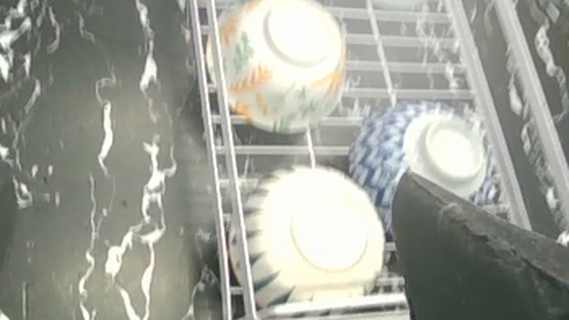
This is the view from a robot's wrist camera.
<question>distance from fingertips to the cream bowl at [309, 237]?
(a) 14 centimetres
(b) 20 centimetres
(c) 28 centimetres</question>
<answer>(c)</answer>
